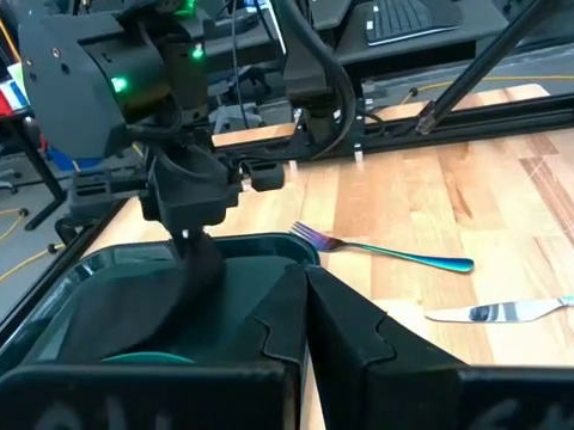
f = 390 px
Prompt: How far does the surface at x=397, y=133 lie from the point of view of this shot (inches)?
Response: 25.4 inches, roughly.

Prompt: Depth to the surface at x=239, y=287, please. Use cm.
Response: Estimated at 45.1 centimetres.

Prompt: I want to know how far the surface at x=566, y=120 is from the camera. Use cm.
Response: Estimated at 57.9 centimetres.

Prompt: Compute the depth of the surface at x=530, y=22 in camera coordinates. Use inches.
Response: It's about 20.6 inches away.

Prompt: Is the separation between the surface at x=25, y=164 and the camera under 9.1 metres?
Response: Yes

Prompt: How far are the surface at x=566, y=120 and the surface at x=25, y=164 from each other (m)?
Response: approx 5.254 metres

